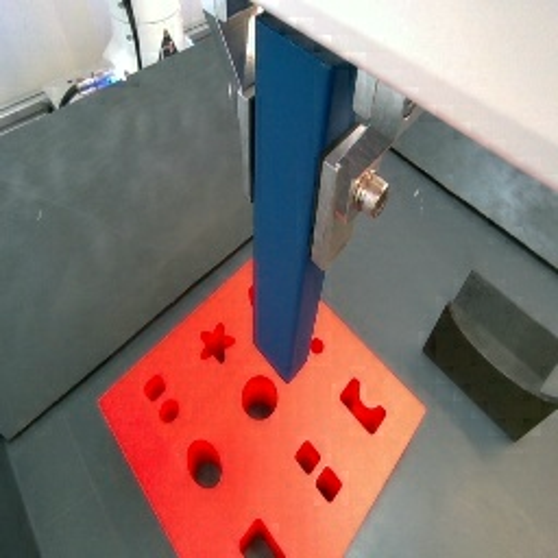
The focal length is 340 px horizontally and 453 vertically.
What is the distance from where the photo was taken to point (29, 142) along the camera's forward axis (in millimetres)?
351

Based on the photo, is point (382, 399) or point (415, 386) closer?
point (382, 399)

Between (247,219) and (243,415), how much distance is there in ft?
0.776

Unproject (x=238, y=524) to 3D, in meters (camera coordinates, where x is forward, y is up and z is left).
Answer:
(0.283, -0.152, 0.028)

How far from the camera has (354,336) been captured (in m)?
0.372

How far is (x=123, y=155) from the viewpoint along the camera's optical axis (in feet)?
1.312

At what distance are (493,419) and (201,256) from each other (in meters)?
0.381

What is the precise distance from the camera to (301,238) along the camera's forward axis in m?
0.142

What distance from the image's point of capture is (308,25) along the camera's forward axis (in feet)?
0.264

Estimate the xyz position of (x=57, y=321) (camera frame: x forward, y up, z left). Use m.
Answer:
(0.371, -0.033, 0.235)

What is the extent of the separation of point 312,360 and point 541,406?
0.739 ft

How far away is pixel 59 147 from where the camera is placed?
366 millimetres

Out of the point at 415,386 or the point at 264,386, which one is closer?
the point at 264,386

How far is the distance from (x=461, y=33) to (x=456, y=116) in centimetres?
1.1

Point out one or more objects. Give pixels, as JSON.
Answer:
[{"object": "red block", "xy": [262, 415]}]

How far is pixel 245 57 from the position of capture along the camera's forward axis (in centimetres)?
13.0

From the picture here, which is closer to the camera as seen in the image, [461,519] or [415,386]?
[461,519]

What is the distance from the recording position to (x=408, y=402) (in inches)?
13.33
